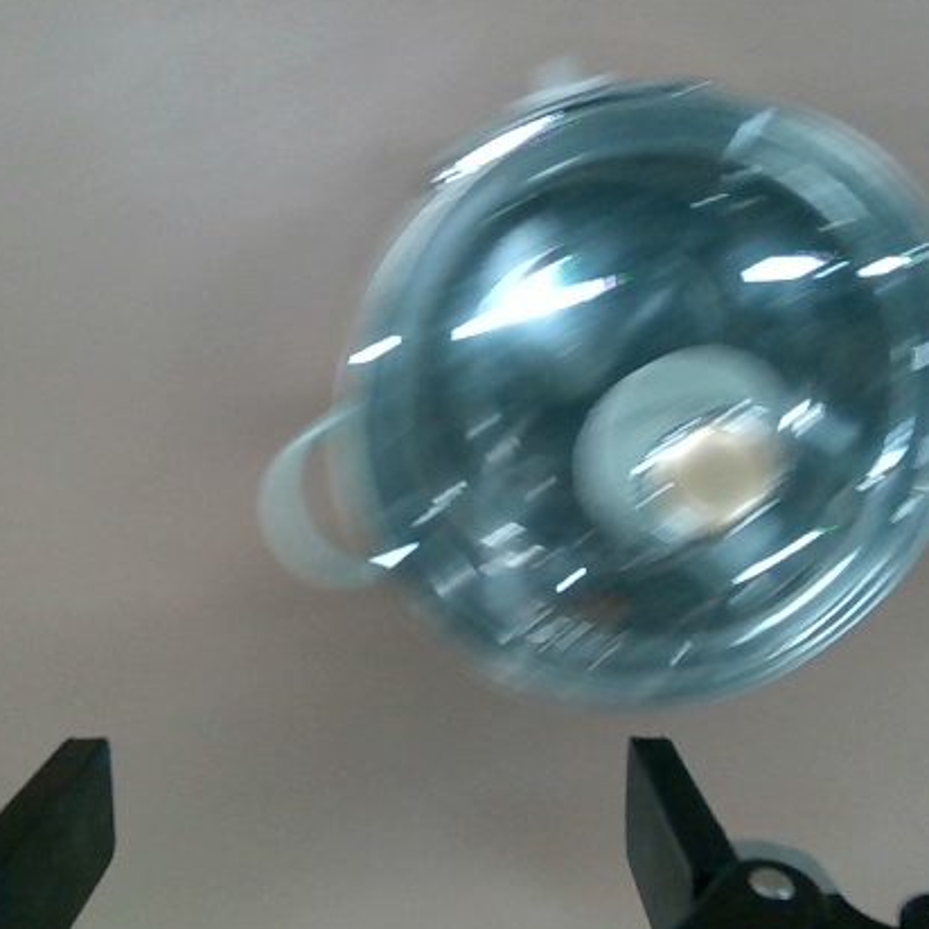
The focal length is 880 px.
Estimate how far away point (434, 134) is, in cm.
43.6
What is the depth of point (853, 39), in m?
0.433
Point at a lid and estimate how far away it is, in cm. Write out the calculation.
Pixel: (657, 370)
Edges: (644, 84), (666, 696)
Size in the image = √((666 − 644)² + (696 − 84)²) = 612 px
Physical size ≈ 25.3 cm
Distance = focal length × physical size ÷ size in the image = 880 × 25.3 ÷ 612 = 36.4 cm
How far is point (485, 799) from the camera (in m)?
0.533
